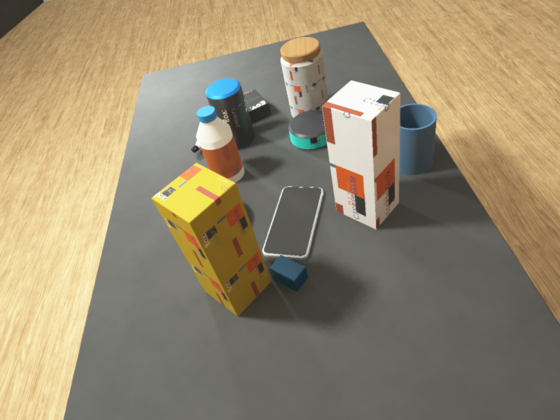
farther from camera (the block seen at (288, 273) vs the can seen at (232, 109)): The can.
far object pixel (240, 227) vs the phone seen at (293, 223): The phone seen at (293, 223).
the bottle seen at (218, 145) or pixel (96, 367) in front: Pixel (96, 367).
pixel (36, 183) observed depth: 2.011m.
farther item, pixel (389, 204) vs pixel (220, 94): Pixel (220, 94).
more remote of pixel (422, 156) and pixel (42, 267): Pixel (42, 267).
